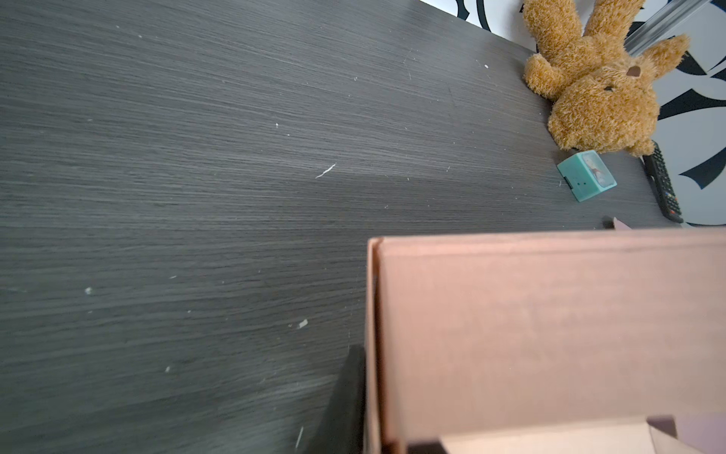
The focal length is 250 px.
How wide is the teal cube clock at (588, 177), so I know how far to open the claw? roughly 6.0 cm
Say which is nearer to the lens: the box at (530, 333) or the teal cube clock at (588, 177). I'd say the box.
